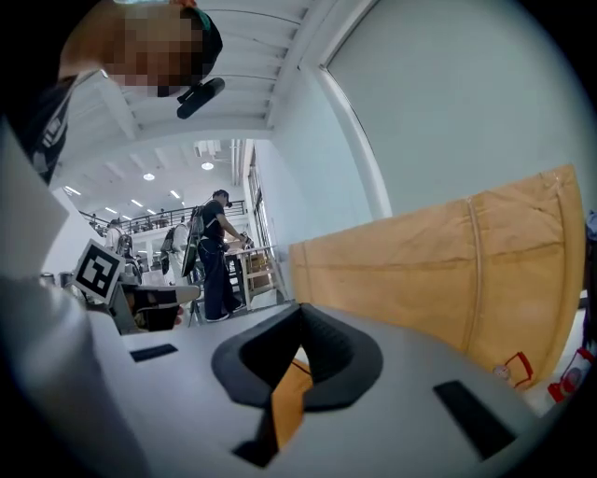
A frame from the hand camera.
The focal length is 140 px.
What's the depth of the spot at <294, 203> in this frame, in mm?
1581 millimetres
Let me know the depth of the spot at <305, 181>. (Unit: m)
1.278 metres
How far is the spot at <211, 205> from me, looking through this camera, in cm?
155.0 centimetres
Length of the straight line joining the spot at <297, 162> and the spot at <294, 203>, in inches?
17.3 inches
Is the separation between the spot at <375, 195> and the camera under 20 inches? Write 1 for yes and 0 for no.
0
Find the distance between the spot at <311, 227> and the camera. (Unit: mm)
1328 millimetres
